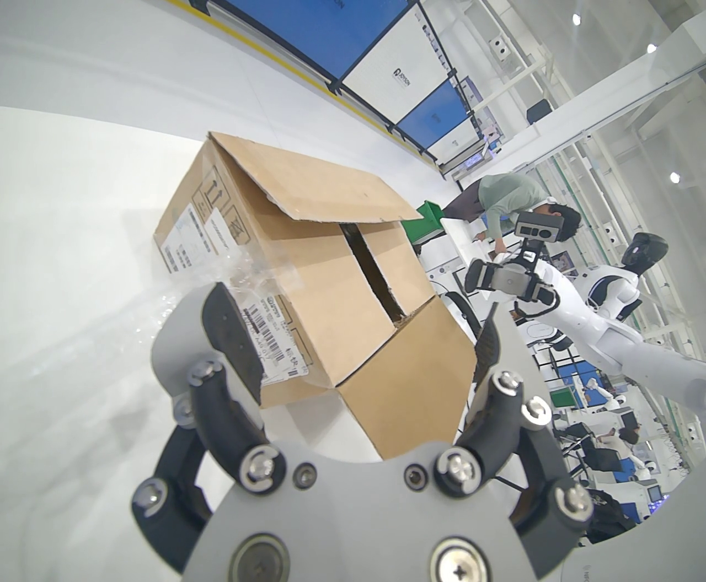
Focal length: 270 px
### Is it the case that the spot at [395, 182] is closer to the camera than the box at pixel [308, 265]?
No

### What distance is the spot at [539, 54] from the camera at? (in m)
It's roughly 4.197 m from the lens.

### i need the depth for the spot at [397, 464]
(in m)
Approximately 0.057 m.

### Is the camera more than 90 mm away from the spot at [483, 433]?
No

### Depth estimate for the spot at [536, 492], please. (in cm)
Depth: 6.4 cm.

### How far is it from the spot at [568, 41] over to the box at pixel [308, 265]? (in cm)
Estimated: 652.7 cm.

